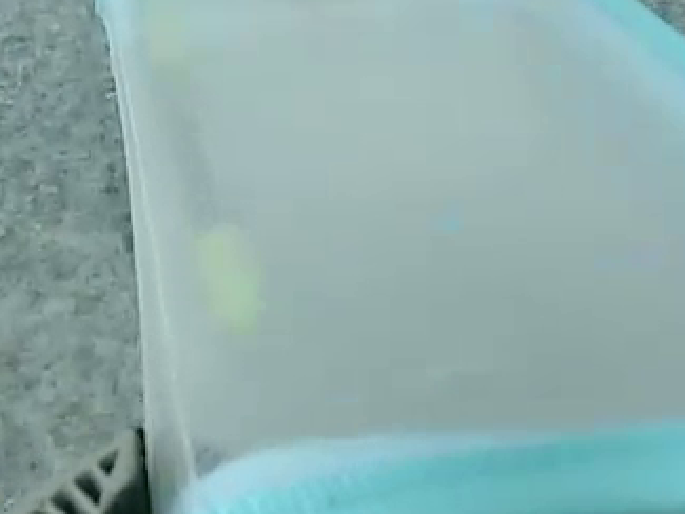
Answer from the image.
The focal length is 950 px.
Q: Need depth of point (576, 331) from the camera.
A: Depth: 19.8 cm.
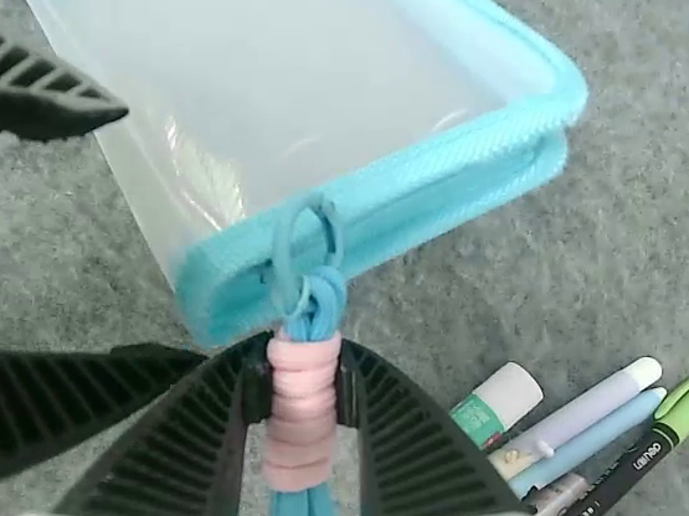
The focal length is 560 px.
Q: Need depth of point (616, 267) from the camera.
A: Depth: 26.3 cm.
